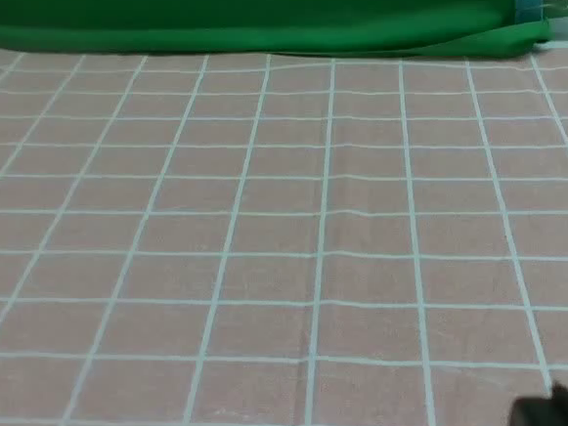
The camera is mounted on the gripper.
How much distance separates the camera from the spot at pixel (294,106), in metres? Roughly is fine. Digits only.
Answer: 0.59
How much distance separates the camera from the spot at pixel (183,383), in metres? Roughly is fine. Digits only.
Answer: 0.37
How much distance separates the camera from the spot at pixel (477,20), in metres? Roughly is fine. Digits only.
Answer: 0.64
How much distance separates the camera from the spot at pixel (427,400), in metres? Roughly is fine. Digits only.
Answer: 0.36
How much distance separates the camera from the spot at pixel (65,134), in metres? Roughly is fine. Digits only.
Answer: 0.57
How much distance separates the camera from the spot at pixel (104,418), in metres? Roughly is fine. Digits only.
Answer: 0.36
